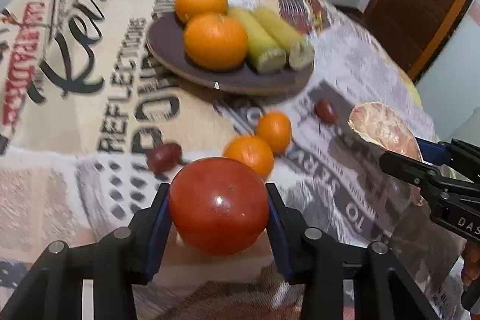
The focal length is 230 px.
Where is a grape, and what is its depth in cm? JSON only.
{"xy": [164, 156], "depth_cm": 16.1}
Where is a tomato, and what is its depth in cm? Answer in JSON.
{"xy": [218, 206], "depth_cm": 8.7}
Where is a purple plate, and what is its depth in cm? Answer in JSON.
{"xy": [165, 53], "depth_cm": 21.7}
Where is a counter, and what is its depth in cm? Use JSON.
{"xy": [29, 188], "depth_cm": 13.1}
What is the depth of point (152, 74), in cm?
22.3
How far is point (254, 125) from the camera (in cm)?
20.3
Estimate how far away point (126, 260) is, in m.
0.065
